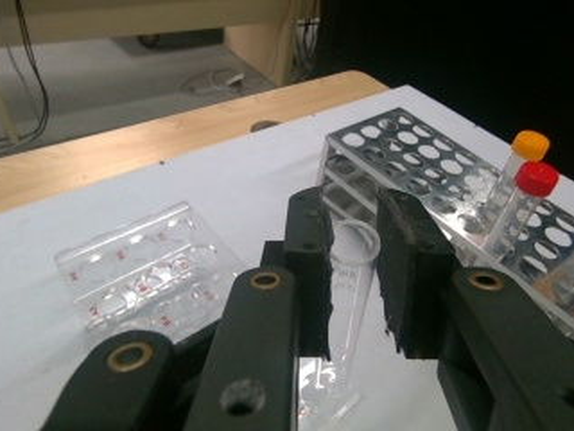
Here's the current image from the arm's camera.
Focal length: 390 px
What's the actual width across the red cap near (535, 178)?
2.0 centimeters, roughly.
